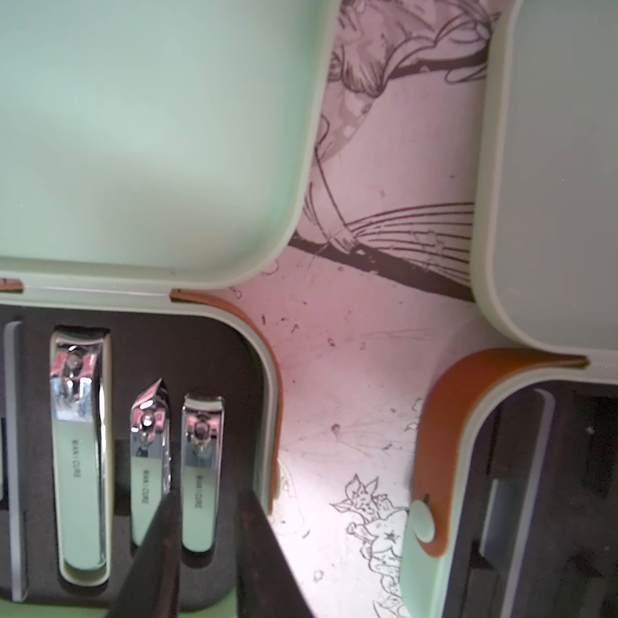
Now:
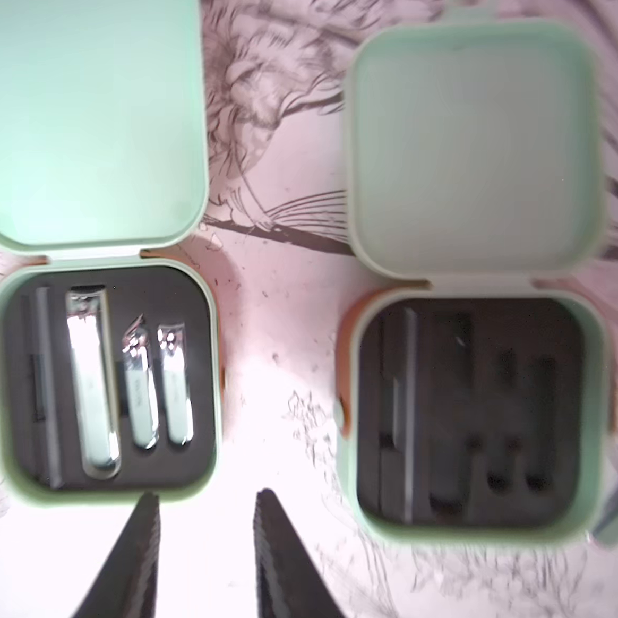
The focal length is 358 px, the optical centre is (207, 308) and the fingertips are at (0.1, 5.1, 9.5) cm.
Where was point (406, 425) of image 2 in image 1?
[514, 539]
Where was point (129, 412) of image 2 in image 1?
[130, 509]
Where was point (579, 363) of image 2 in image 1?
out of view
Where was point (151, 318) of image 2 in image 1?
[173, 385]
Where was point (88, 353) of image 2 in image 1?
[78, 430]
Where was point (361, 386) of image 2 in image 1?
[467, 492]
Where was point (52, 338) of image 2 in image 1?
[21, 397]
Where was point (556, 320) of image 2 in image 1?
out of view
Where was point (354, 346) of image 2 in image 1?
[466, 440]
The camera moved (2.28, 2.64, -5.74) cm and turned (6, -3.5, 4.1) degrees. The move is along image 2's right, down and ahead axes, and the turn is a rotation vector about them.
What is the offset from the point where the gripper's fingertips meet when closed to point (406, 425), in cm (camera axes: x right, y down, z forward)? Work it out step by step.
In image 1: (514, 539)
Lens distortion: small
With the camera's turn undone = (514, 539) rotated by (-6, 3.5, -4.1) degrees = (601, 586)
Disparity in x = 601 - 406 = 195 px
Pixels from centre = 601 - 207 = 394 px
Depth = (focal length * move right - pixels from centre * move ahead) / disparity = (358 * 2.28 - 394 * (-5.74)) / 195 = (816.24 - (-2261.56)) / 195 = 3077.8 / 195 = 15.8 cm
Right of the camera: about 8.8 cm
Down from the camera: about 4.8 cm
From the fingertips = (right, down, depth) - fingertips = (8.8, 4.8, 15.8) - (0.1, 5.1, 9.5) = (8.7, -0.3, 6.3) cm
Is that point where the fingertips would close? no
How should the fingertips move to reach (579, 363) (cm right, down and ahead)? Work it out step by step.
In image 1: out of view, so can't triangulate
Estimated depth: about 15.6 cm
Right of the camera = (x - centre x) * depth / focal length = (579 - 207) * 15.6 / 358 = 16.2 cm
Down from the camera = (y - centre y) * depth / focal length = (363 - 308) * 15.6 / 358 = 2.4 cm
From the fingertips = (right, down, depth) - fingertips = (16.2, 2.4, 15.6) - (0.1, 5.1, 9.5) = (16.1, -2.7, 6.1) cm
Is that point where the fingertips would close? no
